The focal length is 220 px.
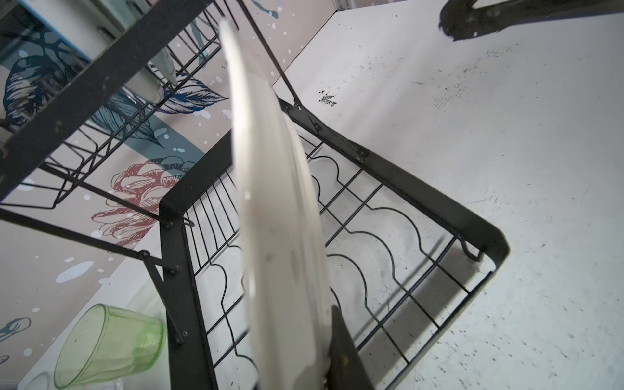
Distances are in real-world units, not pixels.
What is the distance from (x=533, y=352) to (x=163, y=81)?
0.378 meters

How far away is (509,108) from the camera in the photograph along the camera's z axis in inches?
9.94

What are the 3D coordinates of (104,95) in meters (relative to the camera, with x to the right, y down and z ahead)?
(-0.135, -0.058, 0.143)

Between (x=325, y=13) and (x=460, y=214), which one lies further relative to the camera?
(x=325, y=13)

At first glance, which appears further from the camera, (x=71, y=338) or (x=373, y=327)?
(x=71, y=338)

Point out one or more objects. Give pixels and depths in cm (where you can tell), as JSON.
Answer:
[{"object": "pale-green tumbler", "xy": [108, 344], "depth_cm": 26.2}, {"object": "held cream plate", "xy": [276, 219]}]

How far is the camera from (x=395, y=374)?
0.610 feet

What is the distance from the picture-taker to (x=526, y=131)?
0.768 ft

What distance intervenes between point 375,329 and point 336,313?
15.1cm

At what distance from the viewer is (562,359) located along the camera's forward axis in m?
0.153

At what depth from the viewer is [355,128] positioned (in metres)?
0.352

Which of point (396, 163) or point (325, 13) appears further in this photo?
point (325, 13)

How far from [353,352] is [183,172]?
60.1 cm

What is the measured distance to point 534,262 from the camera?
18.3 cm

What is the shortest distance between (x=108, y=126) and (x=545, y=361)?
0.688 metres

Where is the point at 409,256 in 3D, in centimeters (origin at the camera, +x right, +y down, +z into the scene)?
(10.2, 6.4, 22.7)

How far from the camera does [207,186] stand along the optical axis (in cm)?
43.3

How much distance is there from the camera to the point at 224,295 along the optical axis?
287 mm
